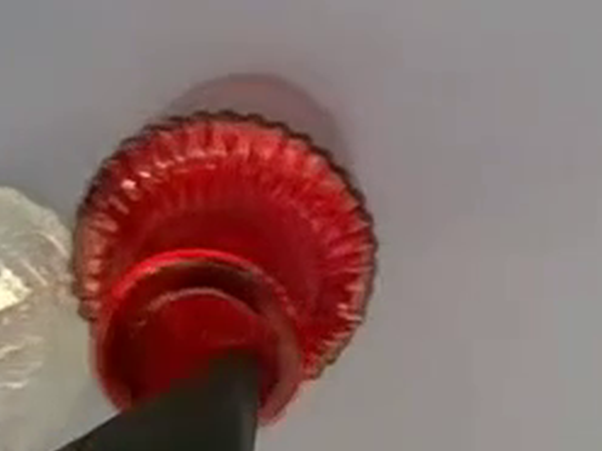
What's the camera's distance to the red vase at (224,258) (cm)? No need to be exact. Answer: 12 cm.
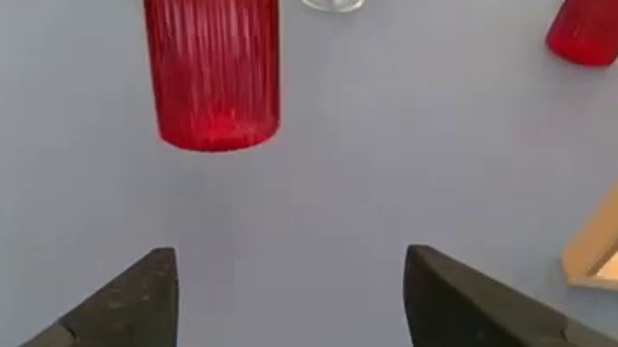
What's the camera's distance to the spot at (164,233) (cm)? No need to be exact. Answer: 29 cm.
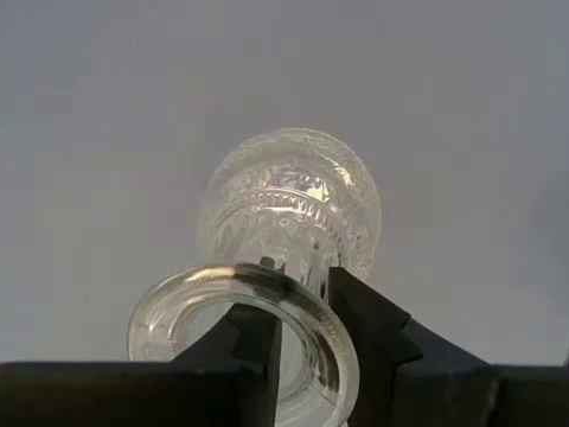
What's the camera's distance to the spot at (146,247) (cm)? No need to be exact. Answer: 24 cm.
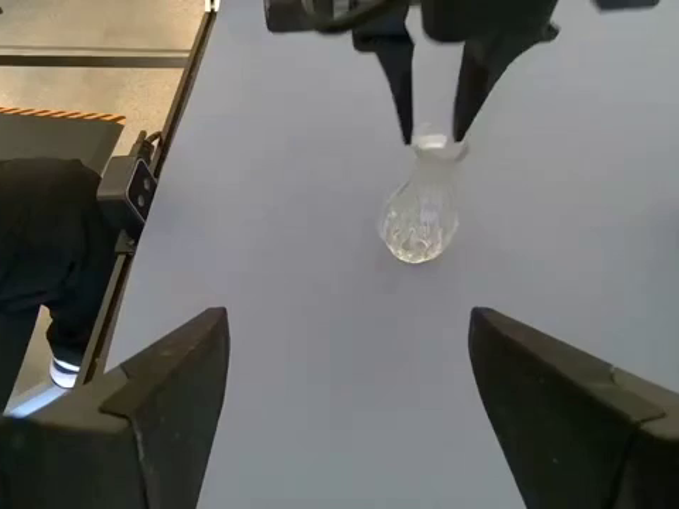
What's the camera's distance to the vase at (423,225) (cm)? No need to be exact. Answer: 36 cm.
